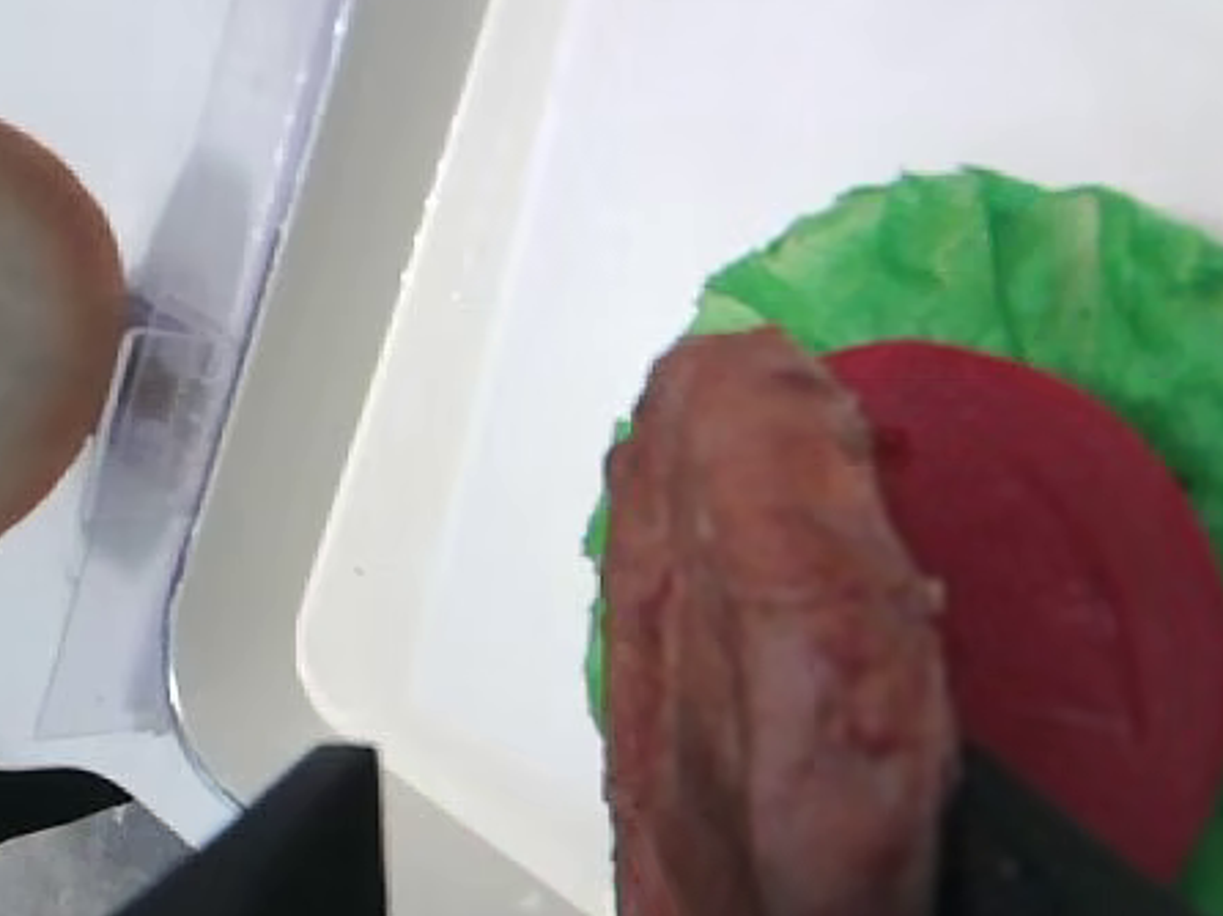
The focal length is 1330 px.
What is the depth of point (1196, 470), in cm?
16.1
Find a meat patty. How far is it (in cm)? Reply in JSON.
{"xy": [782, 728], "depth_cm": 9.8}
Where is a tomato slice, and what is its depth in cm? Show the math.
Location: (1068, 549)
Edges: (983, 354), (1176, 877)
Size in pixels = sqrt((1176 - 983)^2 + (877 - 354)^2) = 557 px
Actual size ≈ 6.5 cm
Distance = focal length * actual size / size in pixels = 1330 * 6.5 / 557 = 15.5 cm
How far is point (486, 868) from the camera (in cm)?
24.6
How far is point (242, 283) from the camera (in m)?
0.28
